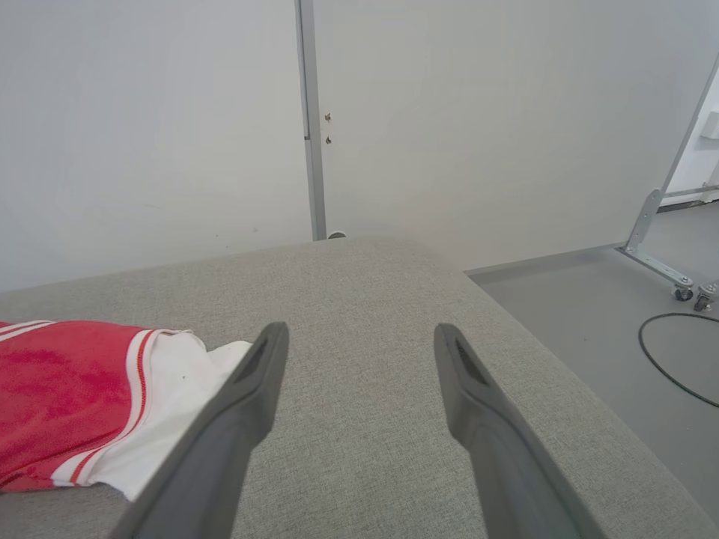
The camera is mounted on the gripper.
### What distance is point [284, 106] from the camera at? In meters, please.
0.535 m

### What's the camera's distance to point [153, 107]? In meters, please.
0.478 m

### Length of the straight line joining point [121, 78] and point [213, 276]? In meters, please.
0.287 m

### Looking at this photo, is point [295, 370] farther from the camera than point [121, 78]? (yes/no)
no

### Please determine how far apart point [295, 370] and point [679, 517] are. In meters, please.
0.253 m

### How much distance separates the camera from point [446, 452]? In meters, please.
0.233 m

